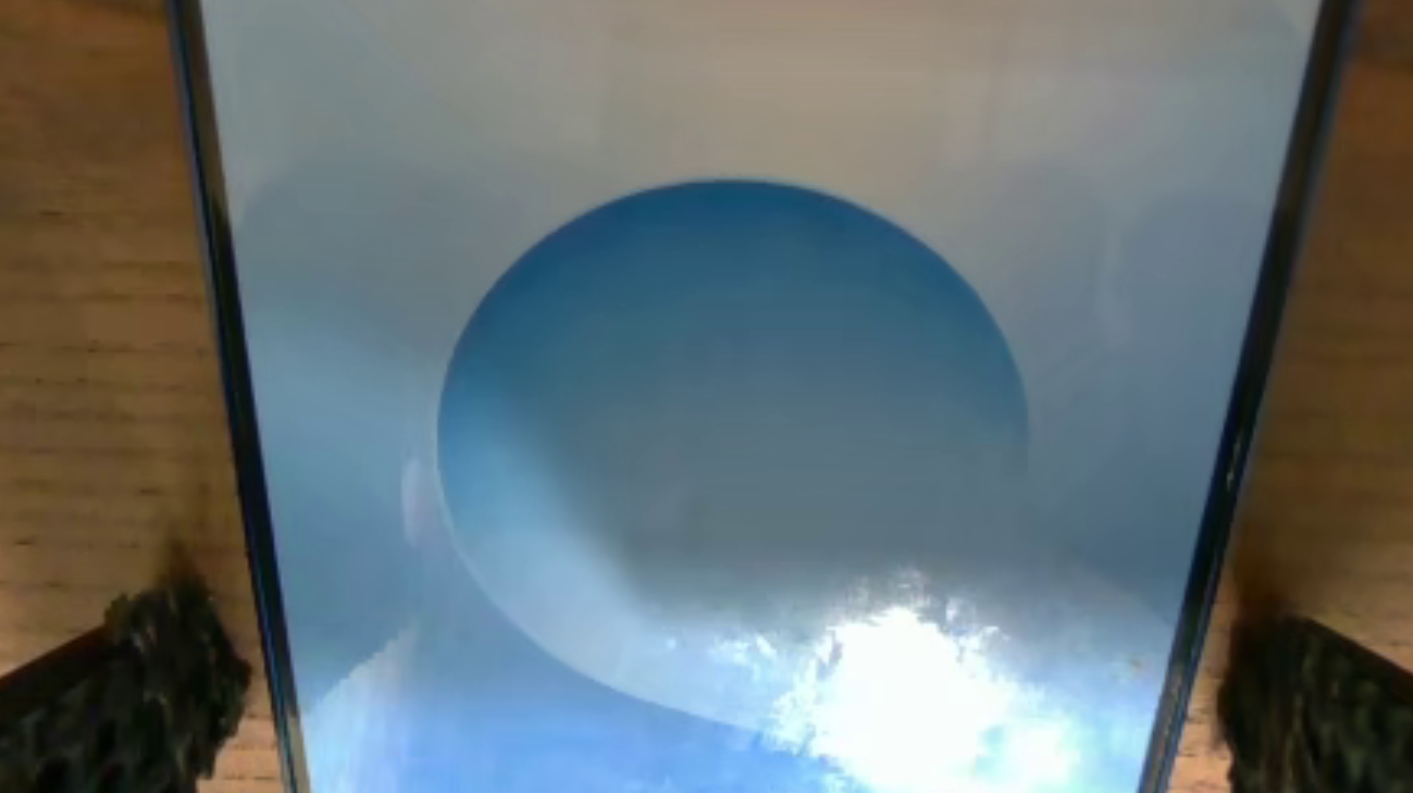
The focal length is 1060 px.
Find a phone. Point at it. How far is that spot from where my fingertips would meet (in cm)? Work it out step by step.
Where the fingertips would meet: pixel (713, 677), depth: about 9.5 cm
Phone: pixel (761, 44), depth: about 6.8 cm
Ahead = object depth - fingertip depth = 6.8 - 9.5 = -2.7 cm
Right of the fingertips: about 0.3 cm
Down from the fingertips: about -5.0 cm
Distance = sqrt(ahead^2 + right^2 + down^2) = sqrt((-2.7)^2 + 0.3^2 + (-5.0)^2) = 5.7 cm
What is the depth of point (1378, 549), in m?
0.091
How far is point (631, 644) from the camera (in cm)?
8.5
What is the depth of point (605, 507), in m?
0.081
